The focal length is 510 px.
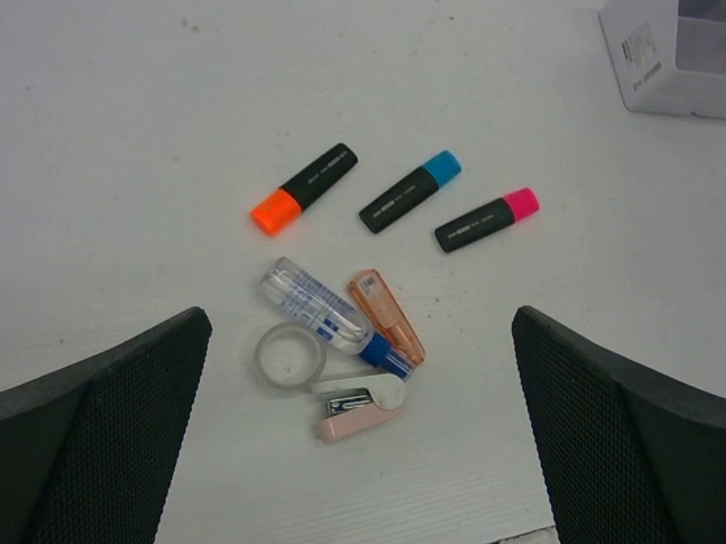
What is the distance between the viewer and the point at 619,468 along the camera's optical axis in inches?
3.46

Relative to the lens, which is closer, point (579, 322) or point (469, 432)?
point (469, 432)

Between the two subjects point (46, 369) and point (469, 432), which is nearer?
point (46, 369)

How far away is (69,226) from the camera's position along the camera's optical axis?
37.5cm

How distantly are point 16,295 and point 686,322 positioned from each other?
56.4cm

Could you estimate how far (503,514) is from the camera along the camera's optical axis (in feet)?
1.25

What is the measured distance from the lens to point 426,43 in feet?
1.67

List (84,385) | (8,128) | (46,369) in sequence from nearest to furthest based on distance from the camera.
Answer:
(84,385)
(46,369)
(8,128)

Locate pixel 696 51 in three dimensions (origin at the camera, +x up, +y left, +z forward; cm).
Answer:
(23.6, -35.7, 52.0)

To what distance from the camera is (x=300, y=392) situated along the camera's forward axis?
37.7 centimetres

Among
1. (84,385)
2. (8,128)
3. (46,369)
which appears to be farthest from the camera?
(8,128)

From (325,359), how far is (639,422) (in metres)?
0.30

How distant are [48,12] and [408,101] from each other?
1.028 feet

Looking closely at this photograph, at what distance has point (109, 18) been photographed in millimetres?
434

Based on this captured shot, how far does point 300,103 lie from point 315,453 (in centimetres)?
29.3

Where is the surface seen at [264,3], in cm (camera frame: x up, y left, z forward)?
(25.5, 9.3, 47.7)

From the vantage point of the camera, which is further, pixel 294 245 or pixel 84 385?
pixel 294 245

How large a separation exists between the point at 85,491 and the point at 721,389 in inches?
21.35

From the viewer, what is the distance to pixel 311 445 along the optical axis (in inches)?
14.45

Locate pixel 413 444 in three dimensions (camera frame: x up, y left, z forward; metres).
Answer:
(-0.129, -0.038, 0.384)

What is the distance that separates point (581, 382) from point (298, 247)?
325mm

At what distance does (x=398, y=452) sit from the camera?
38.0cm

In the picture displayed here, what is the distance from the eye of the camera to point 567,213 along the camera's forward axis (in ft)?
1.59
